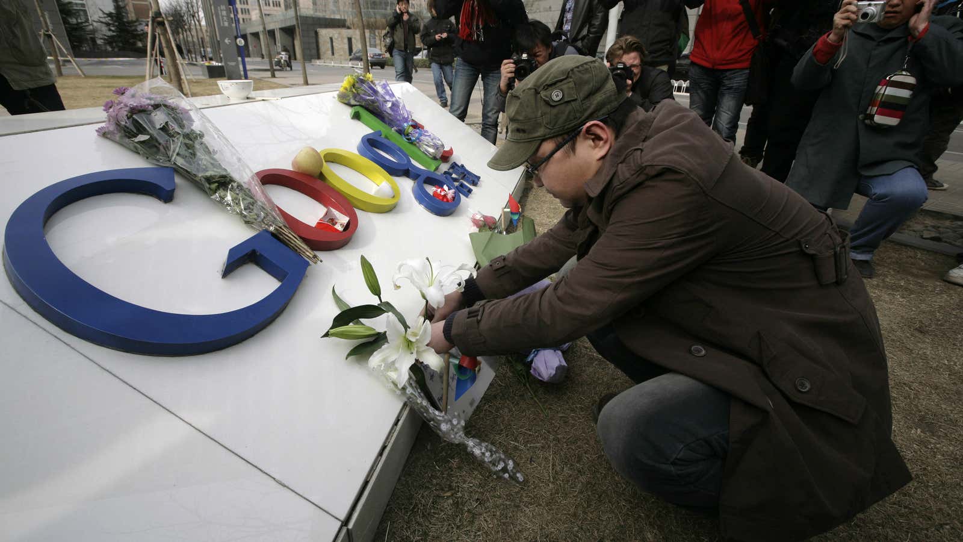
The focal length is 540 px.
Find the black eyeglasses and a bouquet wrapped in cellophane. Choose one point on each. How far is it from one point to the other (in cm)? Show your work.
Black eyeglasses: at (558, 149), depth: about 88.4 cm
Bouquet wrapped in cellophane: at (194, 153), depth: about 119.5 cm
Offset in the image plane: about 77.1 cm
Depth offset = 119.5 - 88.4 = 31.1 cm
Straight-line distance = sqrt(offset in the image plane^2 + depth offset^2) = sqrt(77.1^2 + 31.1^2) = 83.1 cm
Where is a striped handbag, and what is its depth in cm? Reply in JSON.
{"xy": [891, 99], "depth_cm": 153.5}
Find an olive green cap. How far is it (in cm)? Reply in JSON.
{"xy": [554, 105], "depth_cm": 85.0}
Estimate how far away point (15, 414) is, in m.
0.729
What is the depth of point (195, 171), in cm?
117.0
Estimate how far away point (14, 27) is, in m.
1.684
